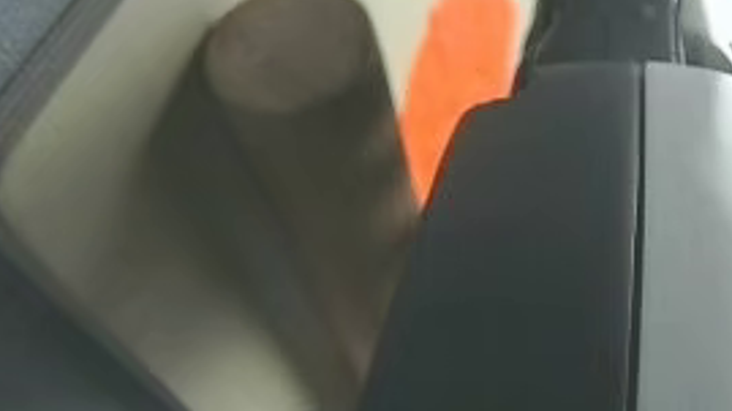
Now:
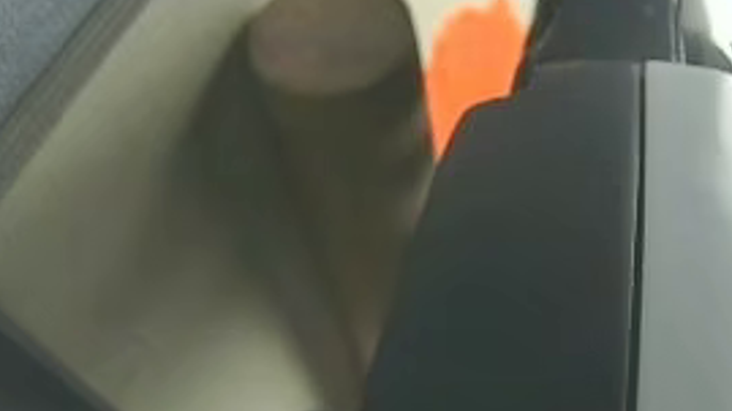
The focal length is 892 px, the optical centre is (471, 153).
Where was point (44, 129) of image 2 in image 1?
[61, 73]
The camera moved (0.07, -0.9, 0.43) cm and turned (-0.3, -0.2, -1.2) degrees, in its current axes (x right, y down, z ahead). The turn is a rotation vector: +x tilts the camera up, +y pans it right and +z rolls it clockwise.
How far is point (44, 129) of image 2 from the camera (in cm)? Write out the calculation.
Same point in image 1: (61, 73)
Lens distortion: small
With the camera's turn undone = (61, 73) rotated by (0.3, 0.2, 1.2) degrees = (66, 60)
Parallax in y = 60 - 129 = -69 px
Pixels from centre = 60 - 153 = -93 px
Depth = (focal length * move down - pixels from centre * move ahead) / parallax = (892 * (-0.9) - (-93) * 0.43) / (-69) = (-802.8 - (-39.99)) / (-69) = -762.81 / (-69) = 11.1 cm
